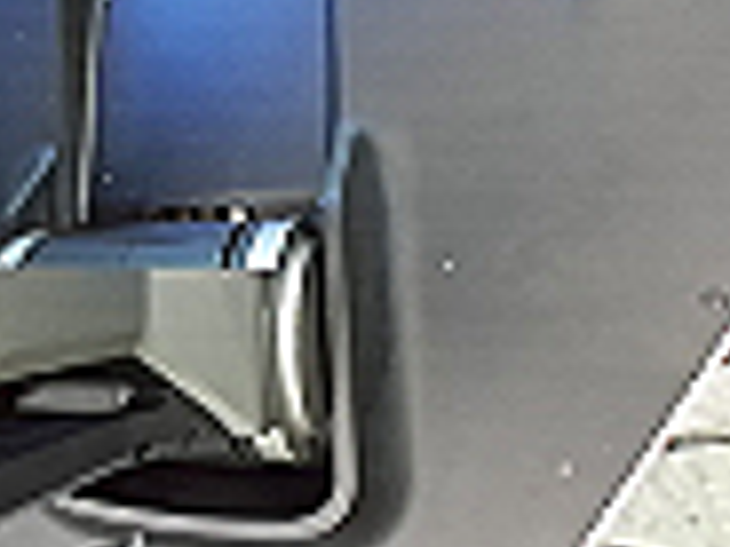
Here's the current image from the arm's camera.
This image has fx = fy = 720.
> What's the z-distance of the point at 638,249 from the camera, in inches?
That's 14.6in.
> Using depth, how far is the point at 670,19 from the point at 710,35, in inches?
My estimate is 0.8in.
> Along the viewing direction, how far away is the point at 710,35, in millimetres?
Close to 370mm.
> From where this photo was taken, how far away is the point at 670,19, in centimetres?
37.0cm, roughly.
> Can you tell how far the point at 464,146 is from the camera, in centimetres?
It's about 37.4cm away.
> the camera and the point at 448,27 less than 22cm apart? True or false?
false
